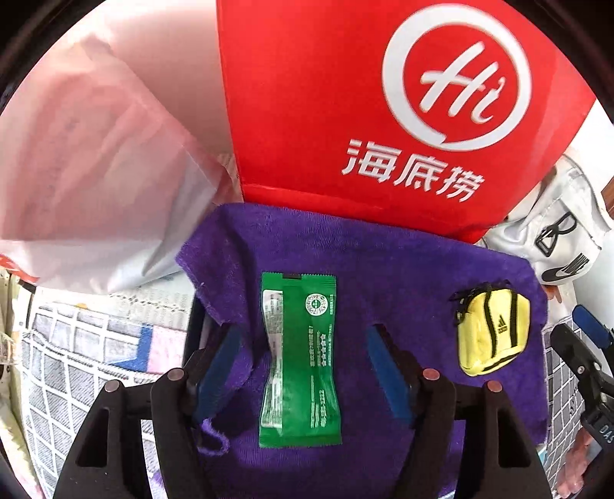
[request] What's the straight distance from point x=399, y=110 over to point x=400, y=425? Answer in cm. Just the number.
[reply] 20.3
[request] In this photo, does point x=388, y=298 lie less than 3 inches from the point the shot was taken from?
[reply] no
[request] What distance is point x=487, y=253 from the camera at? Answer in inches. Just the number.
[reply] 6.9
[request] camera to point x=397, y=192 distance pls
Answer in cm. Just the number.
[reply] 14.2
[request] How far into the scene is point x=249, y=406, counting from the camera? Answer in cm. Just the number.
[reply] 13.5
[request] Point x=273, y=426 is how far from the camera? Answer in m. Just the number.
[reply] 0.129
